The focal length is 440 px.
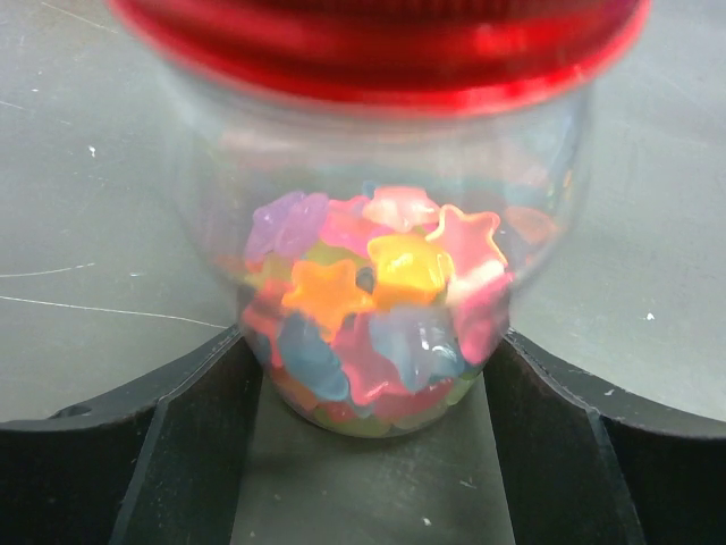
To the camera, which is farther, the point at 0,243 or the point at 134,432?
the point at 0,243

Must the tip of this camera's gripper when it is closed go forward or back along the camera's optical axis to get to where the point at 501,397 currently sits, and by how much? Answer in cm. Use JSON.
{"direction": "back", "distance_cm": 2.7}

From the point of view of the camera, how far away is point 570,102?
0.740 ft

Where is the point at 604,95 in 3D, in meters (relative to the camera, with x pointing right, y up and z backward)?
(0.122, 0.092, -0.228)

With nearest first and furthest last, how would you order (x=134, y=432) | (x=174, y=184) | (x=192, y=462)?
(x=134, y=432) → (x=192, y=462) → (x=174, y=184)

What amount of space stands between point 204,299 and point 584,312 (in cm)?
13.9

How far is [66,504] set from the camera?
5.8 centimetres

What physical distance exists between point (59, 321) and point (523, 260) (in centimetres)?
17.0

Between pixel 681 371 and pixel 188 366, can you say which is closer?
pixel 188 366

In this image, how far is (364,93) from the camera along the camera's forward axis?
224 millimetres

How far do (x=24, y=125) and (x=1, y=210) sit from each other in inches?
1.93

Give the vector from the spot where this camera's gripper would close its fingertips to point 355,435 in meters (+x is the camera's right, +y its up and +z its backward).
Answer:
(-0.005, -0.027, 0.022)

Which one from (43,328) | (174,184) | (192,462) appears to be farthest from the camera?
(174,184)

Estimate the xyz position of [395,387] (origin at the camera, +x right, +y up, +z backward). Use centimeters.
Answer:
(0.6, -2.4, -9.5)

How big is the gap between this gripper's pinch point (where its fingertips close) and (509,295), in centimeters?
5.5

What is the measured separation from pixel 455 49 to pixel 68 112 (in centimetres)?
19.5

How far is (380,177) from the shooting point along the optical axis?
19.4 centimetres

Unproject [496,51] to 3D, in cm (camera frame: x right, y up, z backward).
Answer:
(7.0, 12.2, -24.3)

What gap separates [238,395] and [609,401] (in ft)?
0.29

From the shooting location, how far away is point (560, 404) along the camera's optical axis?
83 millimetres

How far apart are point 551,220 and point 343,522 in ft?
0.46

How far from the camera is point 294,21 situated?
246 millimetres

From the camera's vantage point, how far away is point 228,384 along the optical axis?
110 mm

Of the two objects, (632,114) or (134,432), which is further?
(632,114)

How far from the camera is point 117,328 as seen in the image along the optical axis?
0.495ft

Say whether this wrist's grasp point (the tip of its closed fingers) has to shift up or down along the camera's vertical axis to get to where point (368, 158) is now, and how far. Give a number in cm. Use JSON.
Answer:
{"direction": "up", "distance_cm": 7.1}

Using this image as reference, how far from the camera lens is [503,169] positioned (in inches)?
7.85
